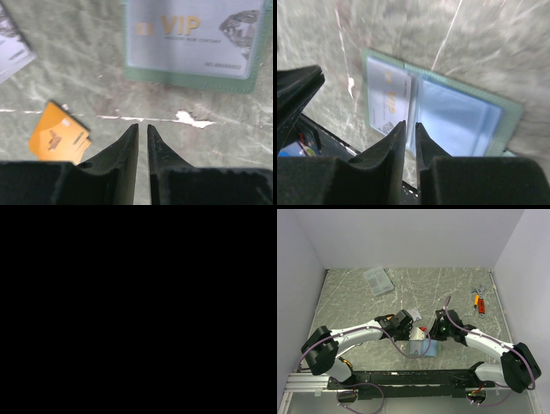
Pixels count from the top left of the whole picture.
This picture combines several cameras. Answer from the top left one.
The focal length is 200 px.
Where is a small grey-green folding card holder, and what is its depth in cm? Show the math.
Pixel: (191, 82)
Edge pixels: (126, 43), (265, 43)
Size in pixels = 265 − 126 = 139 px
Actual size ≈ 10.4 cm
Depth = focal length × actual size / size in pixels = 200 × 10.4 / 139 = 15.0 cm
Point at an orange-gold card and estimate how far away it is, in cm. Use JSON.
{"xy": [57, 139], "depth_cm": 23.3}
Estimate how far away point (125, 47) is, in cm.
16.6
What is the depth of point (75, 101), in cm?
20.6
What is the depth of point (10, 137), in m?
0.26
